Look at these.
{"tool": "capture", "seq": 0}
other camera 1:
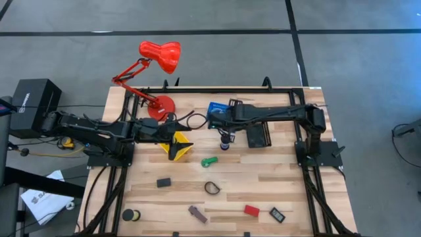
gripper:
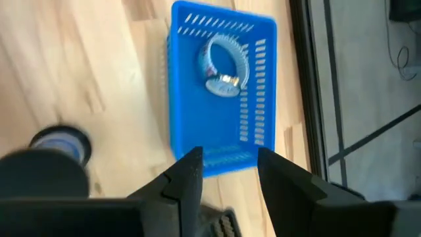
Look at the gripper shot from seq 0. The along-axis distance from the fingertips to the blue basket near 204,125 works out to 139mm.
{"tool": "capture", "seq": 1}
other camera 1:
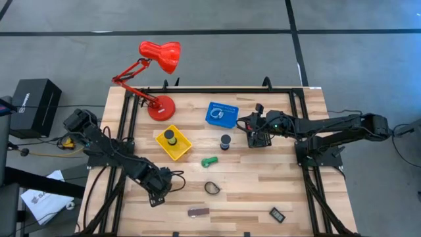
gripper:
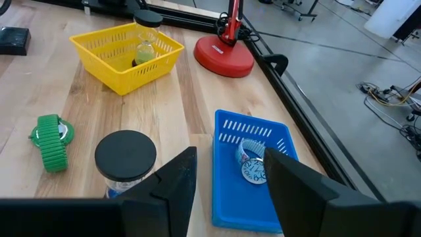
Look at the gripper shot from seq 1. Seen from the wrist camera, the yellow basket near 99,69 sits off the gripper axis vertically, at 14mm up.
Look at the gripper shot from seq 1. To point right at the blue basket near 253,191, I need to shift 47mm to the right and 136mm down.
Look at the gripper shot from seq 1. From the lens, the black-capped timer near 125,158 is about 165mm away.
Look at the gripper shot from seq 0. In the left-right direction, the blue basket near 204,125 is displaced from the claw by 19mm to the left.
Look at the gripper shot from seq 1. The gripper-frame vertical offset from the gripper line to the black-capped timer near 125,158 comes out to 30mm down.
